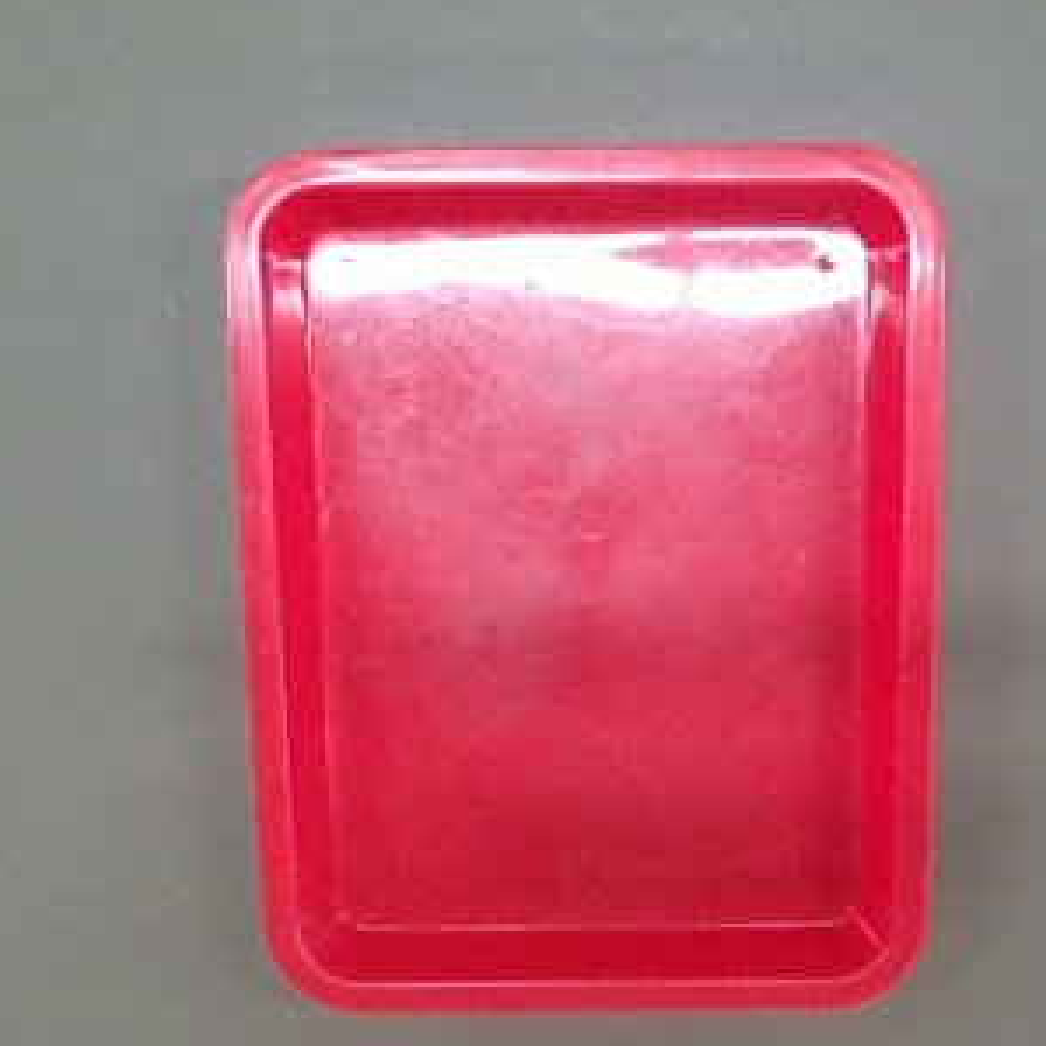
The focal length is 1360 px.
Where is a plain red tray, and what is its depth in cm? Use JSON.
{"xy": [585, 414], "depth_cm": 53.4}
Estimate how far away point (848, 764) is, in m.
0.56
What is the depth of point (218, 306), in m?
0.53
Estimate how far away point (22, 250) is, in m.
0.53
